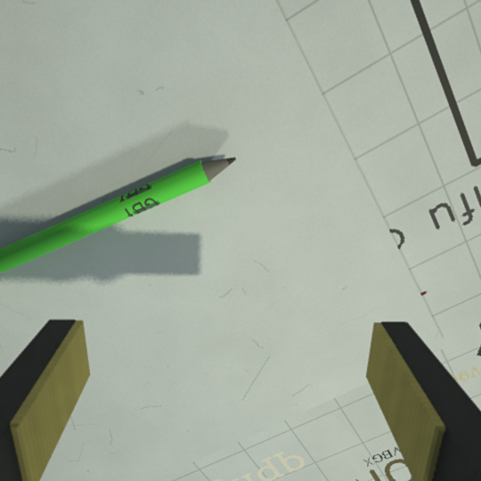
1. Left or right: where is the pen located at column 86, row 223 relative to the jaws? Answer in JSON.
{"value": "left"}
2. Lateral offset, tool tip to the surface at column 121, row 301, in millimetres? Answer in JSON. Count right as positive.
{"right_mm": -42}
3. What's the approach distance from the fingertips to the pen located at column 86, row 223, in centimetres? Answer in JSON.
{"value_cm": 4.8}
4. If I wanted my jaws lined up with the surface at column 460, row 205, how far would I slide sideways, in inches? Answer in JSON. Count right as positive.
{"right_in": 3.3}
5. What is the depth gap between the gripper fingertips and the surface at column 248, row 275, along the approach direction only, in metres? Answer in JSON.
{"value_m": 0.057}
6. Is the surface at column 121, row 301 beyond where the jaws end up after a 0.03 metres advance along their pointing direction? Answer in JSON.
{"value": true}
